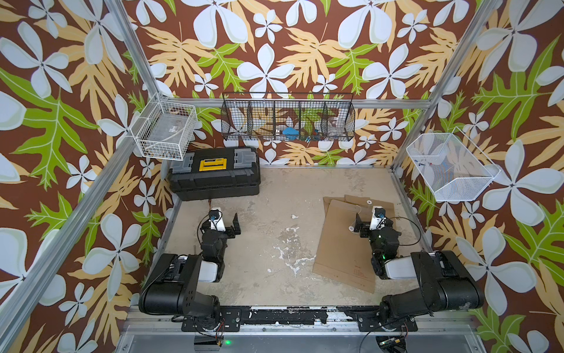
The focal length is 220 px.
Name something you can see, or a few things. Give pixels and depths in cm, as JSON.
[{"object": "white mesh basket", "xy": [439, 157], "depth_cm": 90.5}, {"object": "black toolbox yellow latch", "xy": [212, 172], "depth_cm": 97.7}]
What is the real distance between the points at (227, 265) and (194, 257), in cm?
40.1
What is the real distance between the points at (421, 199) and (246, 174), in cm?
85.0
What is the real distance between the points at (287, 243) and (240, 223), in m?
0.241
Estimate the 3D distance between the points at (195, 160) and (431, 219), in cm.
111.6
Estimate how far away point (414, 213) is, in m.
1.099
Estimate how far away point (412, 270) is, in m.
0.556
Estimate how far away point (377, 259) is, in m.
0.728
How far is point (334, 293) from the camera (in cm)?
81.8
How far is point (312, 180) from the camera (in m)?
1.173
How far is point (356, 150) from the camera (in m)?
1.189
